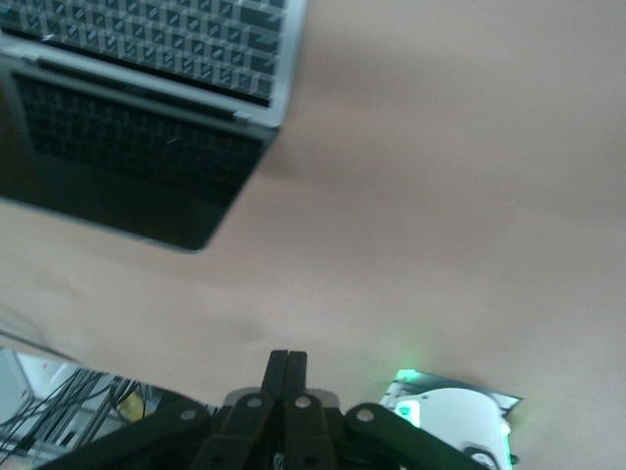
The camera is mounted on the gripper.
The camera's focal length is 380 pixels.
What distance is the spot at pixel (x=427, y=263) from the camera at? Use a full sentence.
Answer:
Looking through the camera, the spot at pixel (x=427, y=263) is about 46.2 centimetres away.
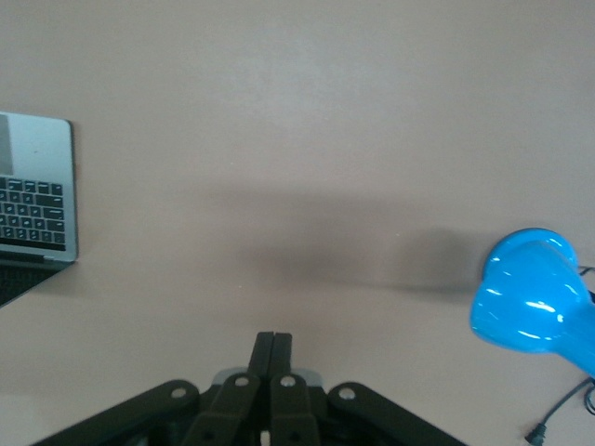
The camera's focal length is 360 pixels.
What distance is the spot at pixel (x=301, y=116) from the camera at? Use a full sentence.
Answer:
Looking through the camera, the spot at pixel (x=301, y=116) is about 50.0 centimetres away.
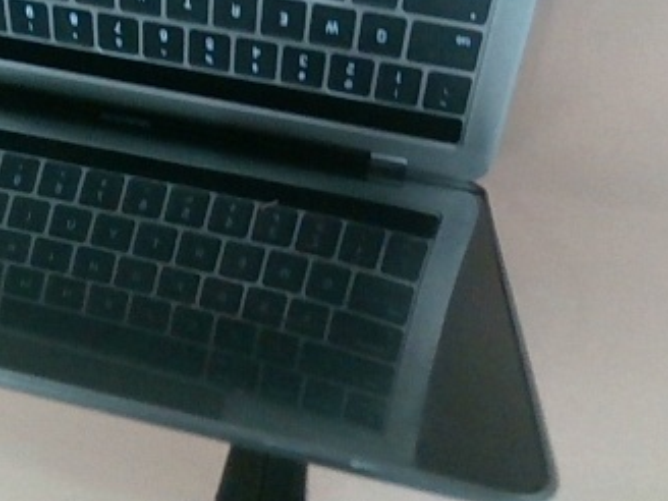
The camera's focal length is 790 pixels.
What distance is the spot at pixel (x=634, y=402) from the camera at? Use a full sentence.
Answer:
Looking through the camera, the spot at pixel (x=634, y=402) is about 38.7 centimetres away.
